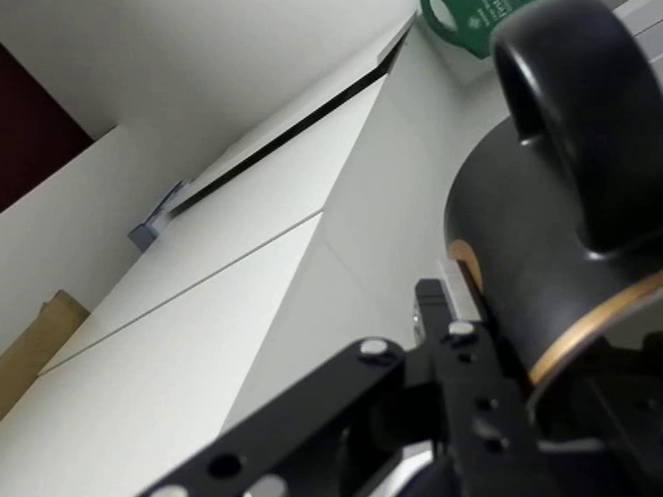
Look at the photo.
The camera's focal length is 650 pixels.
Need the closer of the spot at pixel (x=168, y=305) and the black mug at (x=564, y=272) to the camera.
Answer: the black mug at (x=564, y=272)
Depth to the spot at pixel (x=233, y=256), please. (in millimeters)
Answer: 896 mm
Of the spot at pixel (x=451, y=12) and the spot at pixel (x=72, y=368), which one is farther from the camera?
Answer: the spot at pixel (x=451, y=12)
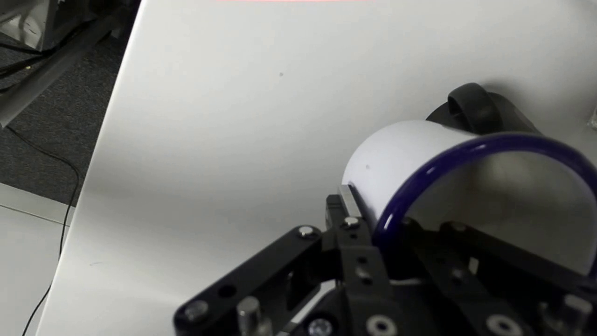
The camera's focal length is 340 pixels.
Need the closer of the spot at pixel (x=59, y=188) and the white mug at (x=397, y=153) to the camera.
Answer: the white mug at (x=397, y=153)
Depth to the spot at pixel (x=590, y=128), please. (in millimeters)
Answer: 306 mm
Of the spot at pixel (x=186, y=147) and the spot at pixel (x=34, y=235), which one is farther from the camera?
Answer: the spot at pixel (x=34, y=235)
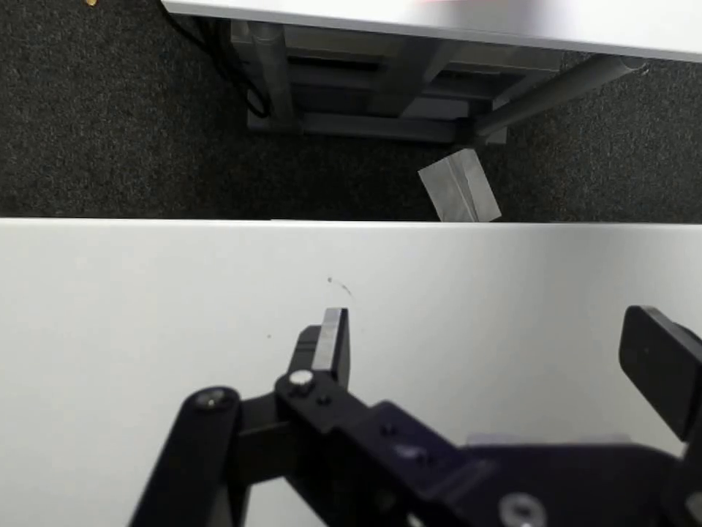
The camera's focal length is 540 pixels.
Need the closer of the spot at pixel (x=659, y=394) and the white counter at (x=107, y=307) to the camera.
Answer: the spot at pixel (x=659, y=394)
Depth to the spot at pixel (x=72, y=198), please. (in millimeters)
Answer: 1217 mm
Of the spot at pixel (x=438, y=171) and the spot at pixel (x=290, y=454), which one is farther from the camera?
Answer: the spot at pixel (x=438, y=171)
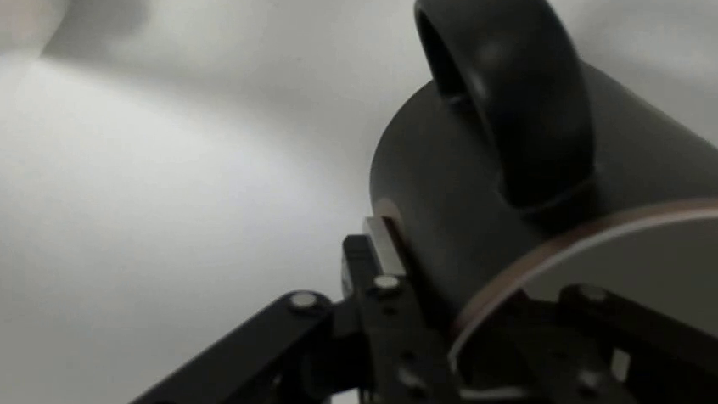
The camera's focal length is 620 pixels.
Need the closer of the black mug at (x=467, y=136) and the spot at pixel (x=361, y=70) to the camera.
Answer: the black mug at (x=467, y=136)
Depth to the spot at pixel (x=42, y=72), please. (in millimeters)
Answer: 202 mm
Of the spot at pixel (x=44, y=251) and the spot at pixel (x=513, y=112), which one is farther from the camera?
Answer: the spot at pixel (x=44, y=251)
